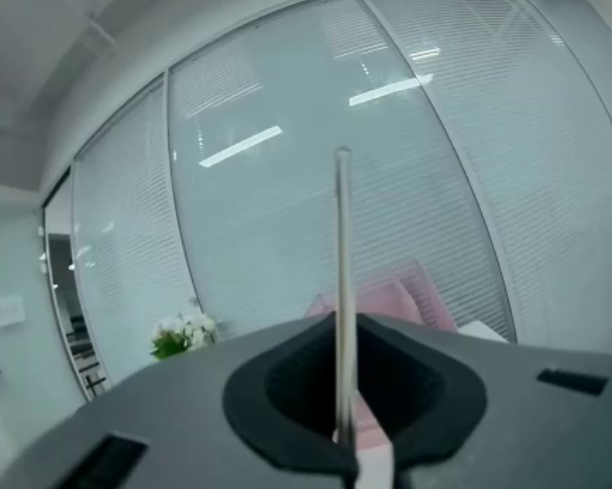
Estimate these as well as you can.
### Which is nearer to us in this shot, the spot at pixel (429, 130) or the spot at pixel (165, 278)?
The spot at pixel (429, 130) is nearer the lens.

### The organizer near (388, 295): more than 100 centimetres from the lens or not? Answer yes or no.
no

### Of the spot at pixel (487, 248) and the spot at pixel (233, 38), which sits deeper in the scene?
I think the spot at pixel (233, 38).

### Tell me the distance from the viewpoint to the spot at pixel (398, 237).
Around 64.9 centimetres.

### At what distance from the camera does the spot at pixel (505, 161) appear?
Approximately 52.1 centimetres.

